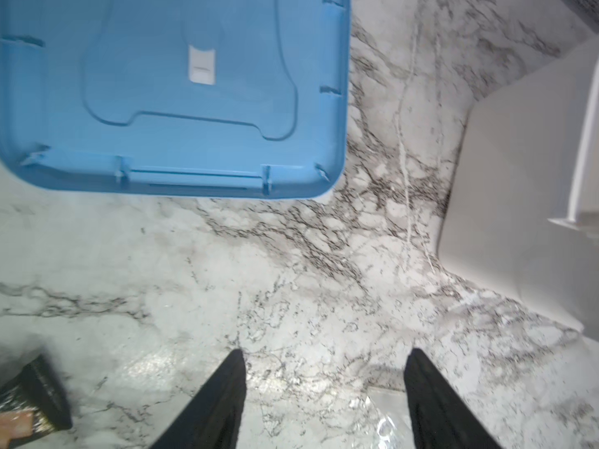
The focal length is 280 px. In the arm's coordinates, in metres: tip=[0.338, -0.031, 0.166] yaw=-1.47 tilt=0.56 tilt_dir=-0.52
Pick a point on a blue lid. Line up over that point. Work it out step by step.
Blue lid: pixel (168, 66)
Spot straight below the gripper: (258, 266)
Error right in the picture ~ -0.069 m
Error up in the picture ~ 0.152 m
Picture right, in the arm's axes = (cos(yaw), sin(yaw)) = (cos(-1.47), sin(-1.47)) = (0.101, -0.995)
Picture up, in the arm's axes = (-sin(yaw), cos(yaw)) = (0.995, 0.101)
Move = error right * picture right + error up * picture up = -0.069 * (0.101, -0.995) + 0.152 * (0.995, 0.101) = (0.144, 0.084) m
Target = tip + move = (0.338, -0.031) + (0.144, 0.084) = (0.482, 0.053) m
Distance to move = sqrt(0.144**2 + 0.084**2) = 0.167 m
Lined up to begin with (within 0.02 m)? 0.167 >= 0.02, so no
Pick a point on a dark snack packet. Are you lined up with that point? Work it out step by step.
Dark snack packet: pixel (19, 413)
Spot straight below the gripper: (258, 266)
Error right in the picture ~ -0.154 m
Error up in the picture ~ -0.072 m
Picture right, in the arm's axes = (cos(yaw), sin(yaw)) = (cos(-1.47), sin(-1.47)) = (0.101, -0.995)
Picture up, in the arm's axes = (-sin(yaw), cos(yaw)) = (0.995, 0.101)
Move = error right * picture right + error up * picture up = -0.154 * (0.101, -0.995) + (-0.072) * (0.995, 0.101) = (-0.087, 0.146) m
Target = tip + move = (0.338, -0.031) + (-0.087, 0.146) = (0.251, 0.115) m
Distance to move = sqrt((-0.087)**2 + 0.146**2) = 0.170 m
Lined up (within 0.02 m)? 0.170 >= 0.02, so no
